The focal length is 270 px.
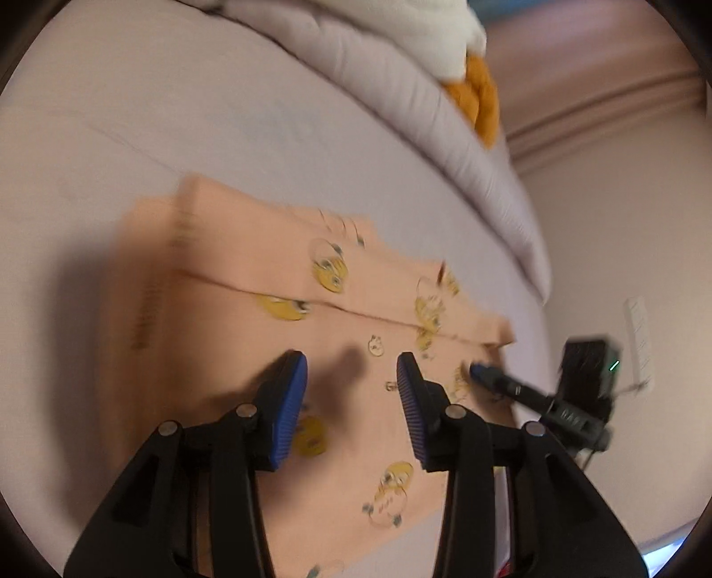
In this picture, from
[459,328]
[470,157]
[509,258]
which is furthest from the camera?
[509,258]

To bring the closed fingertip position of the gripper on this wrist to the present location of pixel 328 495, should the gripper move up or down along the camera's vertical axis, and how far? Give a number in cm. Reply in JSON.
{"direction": "down", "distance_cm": 7.6}

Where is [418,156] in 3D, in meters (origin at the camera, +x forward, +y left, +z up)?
(0.342, -0.085, 0.187)

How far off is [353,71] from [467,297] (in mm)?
300

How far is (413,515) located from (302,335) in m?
0.165

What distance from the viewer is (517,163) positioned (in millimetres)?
1168

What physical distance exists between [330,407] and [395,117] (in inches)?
13.20

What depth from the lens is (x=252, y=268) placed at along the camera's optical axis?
0.126 meters

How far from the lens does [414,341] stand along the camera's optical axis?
205 mm

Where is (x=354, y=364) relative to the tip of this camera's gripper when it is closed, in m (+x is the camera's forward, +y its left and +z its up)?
(0.027, 0.002, -0.009)

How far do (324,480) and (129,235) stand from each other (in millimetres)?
154

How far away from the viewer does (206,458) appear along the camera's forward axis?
0.198 feet

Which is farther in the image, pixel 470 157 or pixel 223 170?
pixel 470 157

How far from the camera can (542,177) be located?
3.553 feet

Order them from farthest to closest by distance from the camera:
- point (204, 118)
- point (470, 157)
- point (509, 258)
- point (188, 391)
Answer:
point (509, 258)
point (470, 157)
point (204, 118)
point (188, 391)

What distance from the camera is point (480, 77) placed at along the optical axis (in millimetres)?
426

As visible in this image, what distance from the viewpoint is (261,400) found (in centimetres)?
8.4

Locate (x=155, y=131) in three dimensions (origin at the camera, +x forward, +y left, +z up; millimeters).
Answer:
(100, 113, 89)

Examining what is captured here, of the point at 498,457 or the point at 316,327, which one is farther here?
the point at 316,327

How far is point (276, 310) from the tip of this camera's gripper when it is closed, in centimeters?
4.8

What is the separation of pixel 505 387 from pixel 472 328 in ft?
0.257

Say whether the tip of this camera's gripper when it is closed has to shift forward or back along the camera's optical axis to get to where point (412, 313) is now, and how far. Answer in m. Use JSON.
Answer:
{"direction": "forward", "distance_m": 0.076}

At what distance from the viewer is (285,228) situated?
14.3 centimetres

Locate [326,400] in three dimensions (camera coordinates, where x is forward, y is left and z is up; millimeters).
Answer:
(137, 17, -59)

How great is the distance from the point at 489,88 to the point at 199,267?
688 mm

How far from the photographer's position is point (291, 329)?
135mm

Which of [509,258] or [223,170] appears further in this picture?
[509,258]
